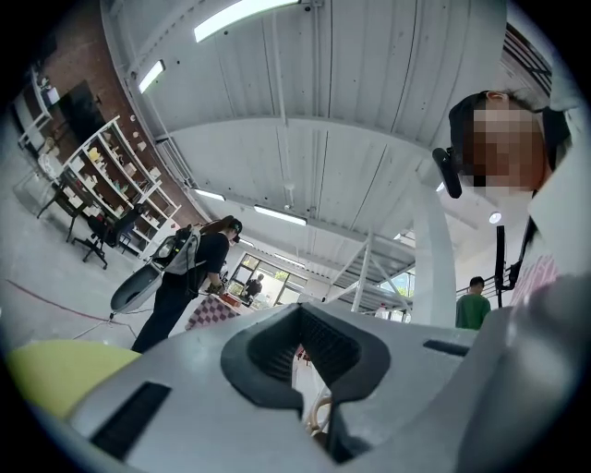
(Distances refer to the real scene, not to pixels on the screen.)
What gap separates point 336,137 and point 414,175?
1.083 m

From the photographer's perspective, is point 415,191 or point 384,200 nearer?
point 415,191

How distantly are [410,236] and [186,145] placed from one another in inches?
202.47

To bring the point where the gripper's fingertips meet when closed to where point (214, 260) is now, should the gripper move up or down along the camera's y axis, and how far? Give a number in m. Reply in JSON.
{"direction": "down", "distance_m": 0.163}

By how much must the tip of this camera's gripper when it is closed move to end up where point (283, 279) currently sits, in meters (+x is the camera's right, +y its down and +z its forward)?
(-0.503, 1.747, 5.163)

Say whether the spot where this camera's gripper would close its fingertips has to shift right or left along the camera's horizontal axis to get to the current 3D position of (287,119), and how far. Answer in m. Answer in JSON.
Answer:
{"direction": "left", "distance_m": 0.102}

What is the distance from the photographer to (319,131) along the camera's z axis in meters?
1.515

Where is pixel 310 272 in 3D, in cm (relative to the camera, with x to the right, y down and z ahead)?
(58.0, 152.0, 533.1)

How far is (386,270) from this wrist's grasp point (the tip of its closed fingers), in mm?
1840

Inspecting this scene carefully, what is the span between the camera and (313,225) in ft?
9.466

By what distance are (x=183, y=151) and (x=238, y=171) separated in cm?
183.3

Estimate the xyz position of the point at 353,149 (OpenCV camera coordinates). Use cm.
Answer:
(72.0, -105.5, 153.8)

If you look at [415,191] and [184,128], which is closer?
[415,191]

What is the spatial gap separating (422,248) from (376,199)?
1251 millimetres

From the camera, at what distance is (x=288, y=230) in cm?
375.2

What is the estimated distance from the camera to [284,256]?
16.711 ft

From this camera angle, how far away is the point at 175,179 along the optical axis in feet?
11.325

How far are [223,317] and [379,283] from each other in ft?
7.010

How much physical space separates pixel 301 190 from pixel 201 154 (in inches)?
96.44

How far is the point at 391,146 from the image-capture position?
51.21 inches

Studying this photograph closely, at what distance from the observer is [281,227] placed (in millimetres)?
3767

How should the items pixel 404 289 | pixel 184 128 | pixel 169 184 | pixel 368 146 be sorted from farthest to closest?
pixel 404 289
pixel 169 184
pixel 184 128
pixel 368 146

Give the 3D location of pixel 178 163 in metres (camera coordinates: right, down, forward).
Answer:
(-3.238, -1.916, 2.977)

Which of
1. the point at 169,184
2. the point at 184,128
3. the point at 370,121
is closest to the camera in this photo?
the point at 370,121

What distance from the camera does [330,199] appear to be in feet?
7.779

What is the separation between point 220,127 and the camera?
173.4 cm

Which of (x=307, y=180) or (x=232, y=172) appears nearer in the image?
(x=307, y=180)
